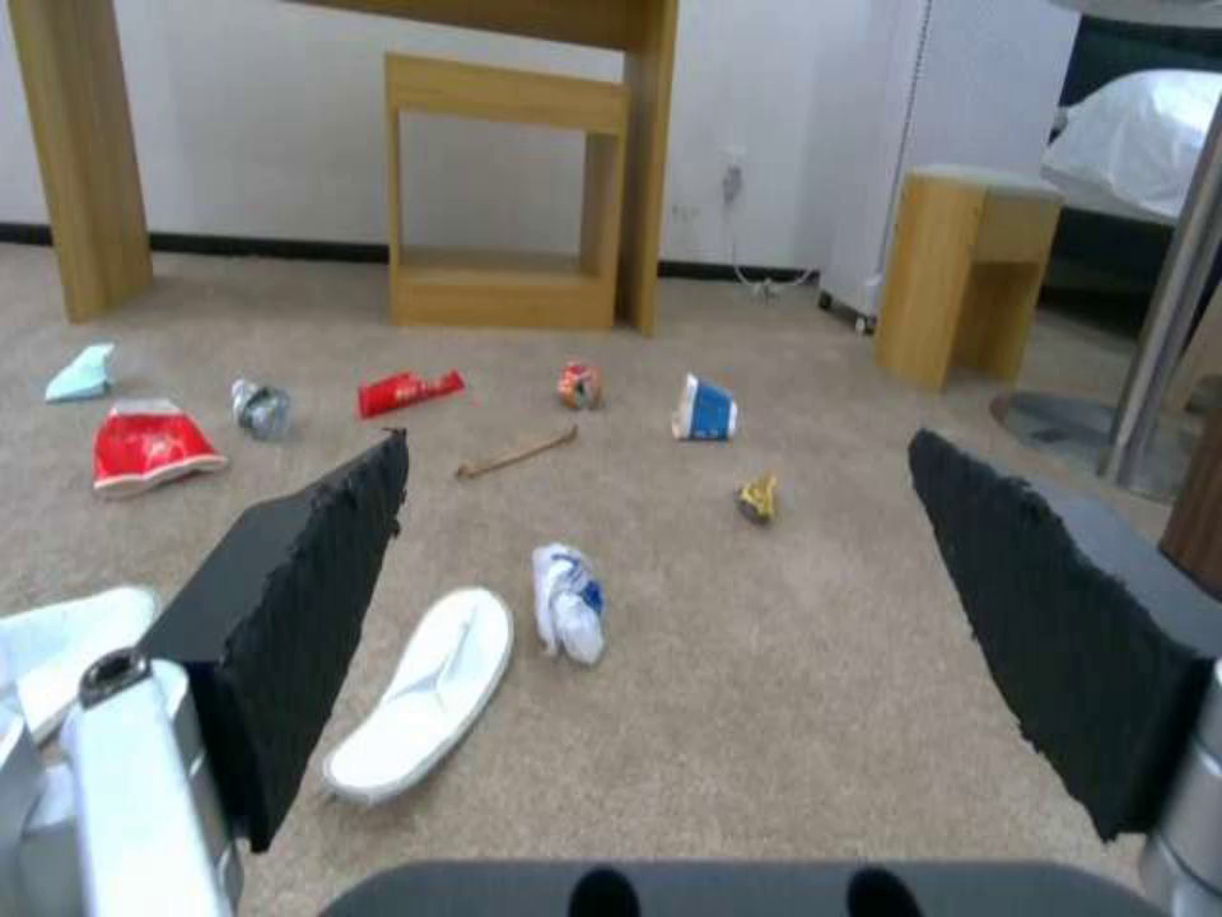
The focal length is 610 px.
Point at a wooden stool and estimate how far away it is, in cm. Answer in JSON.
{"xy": [974, 231], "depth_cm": 145.7}
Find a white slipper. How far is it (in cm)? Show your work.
Pixel: (456, 657)
Opposite edges: (358, 802), (498, 597)
Size in the image = √((498 - 358)² + (802 - 597)²) = 248 px
Real size ≈ 24.1 cm
Distance from the camera = focal length × real size / size in the image = 610 × 24.1 / 248 = 59.3 cm
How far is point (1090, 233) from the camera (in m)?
2.493
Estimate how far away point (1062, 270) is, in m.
2.711
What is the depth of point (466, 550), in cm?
83.0
